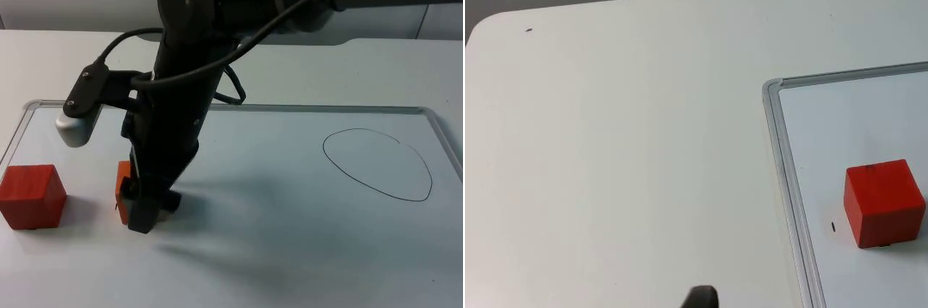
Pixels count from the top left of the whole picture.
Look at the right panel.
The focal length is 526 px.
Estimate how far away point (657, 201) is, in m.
0.497
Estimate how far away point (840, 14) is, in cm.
69.3
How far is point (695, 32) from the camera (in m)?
0.682
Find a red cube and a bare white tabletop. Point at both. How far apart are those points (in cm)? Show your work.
Red cube: at (883, 204), depth ≈ 41.0 cm
Bare white tabletop: at (620, 171), depth ≈ 52.6 cm
Gap in the image plane ≈ 23.3 cm
Depth gap = 52.6 − 41.0 = 11.6 cm
Total distance = √(gap in the image plane² + depth gap²) = √(23.3² + 11.6²) = 26.0 cm
